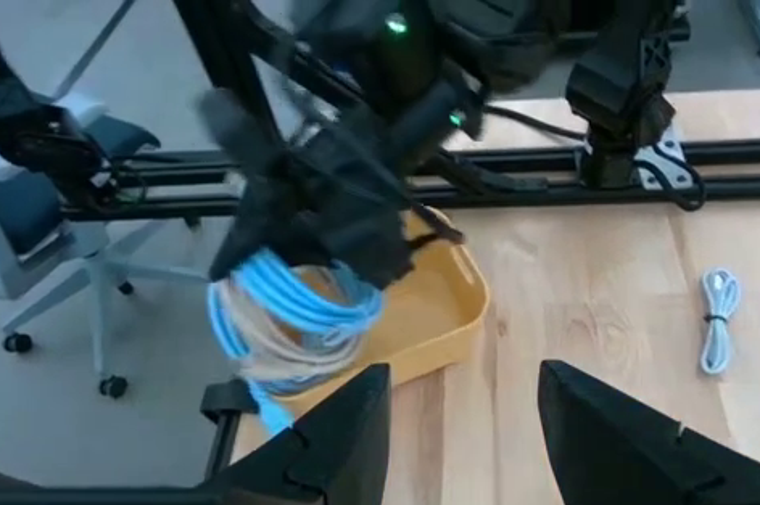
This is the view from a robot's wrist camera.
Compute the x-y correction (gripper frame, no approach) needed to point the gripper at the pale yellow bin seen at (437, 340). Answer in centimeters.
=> right: 0.9 cm, then down: 13.0 cm
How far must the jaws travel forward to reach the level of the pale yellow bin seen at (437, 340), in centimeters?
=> 28.8 cm
